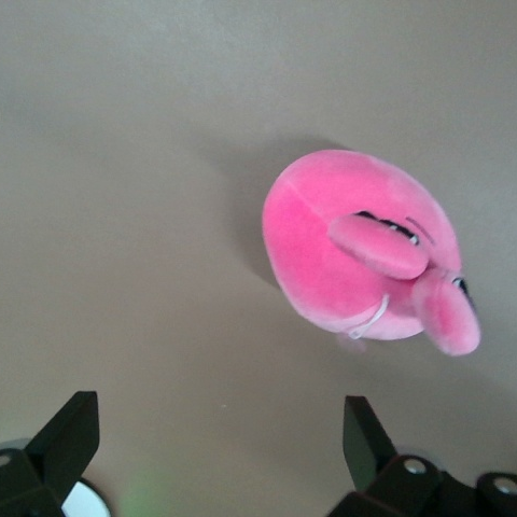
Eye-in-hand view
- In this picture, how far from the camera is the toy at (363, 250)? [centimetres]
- 25 cm or so.
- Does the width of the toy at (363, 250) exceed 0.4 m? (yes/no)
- no
